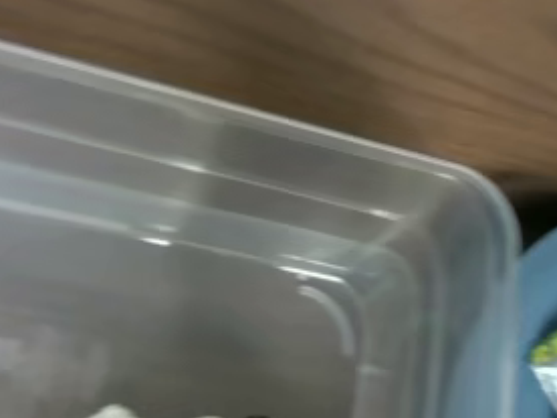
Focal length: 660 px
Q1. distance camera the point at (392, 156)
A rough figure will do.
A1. 17 cm.

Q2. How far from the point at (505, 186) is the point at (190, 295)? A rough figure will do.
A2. 15 cm.

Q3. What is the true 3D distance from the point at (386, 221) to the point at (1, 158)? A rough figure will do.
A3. 13 cm.

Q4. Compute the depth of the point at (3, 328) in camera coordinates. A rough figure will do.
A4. 24 cm.

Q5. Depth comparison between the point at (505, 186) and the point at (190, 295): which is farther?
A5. The point at (505, 186).

